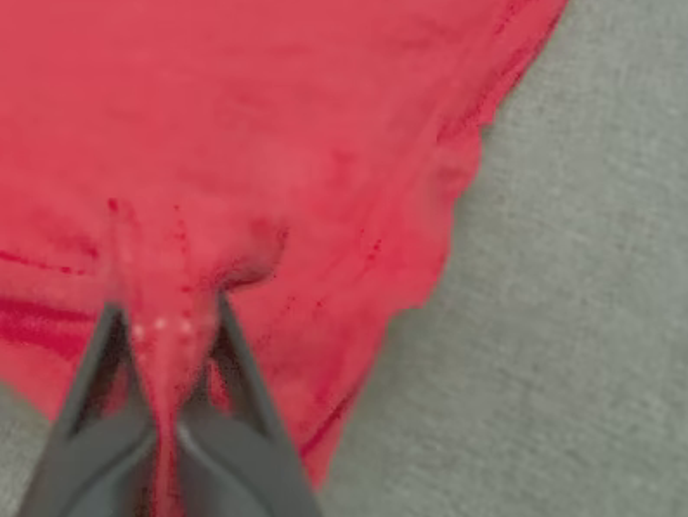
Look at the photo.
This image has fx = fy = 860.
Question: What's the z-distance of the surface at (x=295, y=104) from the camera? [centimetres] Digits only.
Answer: 20.8

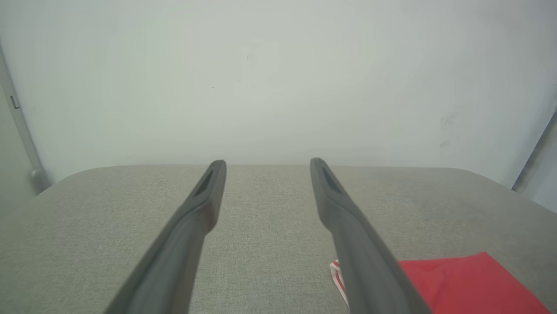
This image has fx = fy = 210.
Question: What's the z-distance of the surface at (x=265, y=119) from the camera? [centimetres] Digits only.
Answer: 67.2

